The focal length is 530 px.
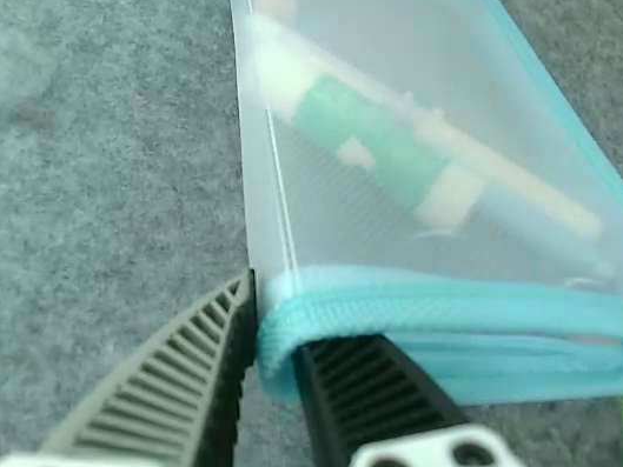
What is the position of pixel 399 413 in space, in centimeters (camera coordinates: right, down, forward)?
(1.4, 2.9, 8.8)

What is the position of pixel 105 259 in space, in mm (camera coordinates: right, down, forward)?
(-69, 9, 179)

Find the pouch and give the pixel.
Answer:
(413, 165)

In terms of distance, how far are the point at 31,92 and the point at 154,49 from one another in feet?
0.15

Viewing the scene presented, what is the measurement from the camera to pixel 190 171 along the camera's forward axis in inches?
7.62

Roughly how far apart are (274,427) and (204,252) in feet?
0.21

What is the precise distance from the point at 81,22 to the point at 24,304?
0.10 meters

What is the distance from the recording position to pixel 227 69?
0.691 feet

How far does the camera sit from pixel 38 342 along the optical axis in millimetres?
172

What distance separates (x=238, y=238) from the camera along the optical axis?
0.20m

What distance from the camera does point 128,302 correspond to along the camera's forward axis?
17.8 cm

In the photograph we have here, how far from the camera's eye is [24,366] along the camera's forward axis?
6.74 inches

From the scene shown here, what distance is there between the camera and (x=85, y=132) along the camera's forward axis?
0.18 meters

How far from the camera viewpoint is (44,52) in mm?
184
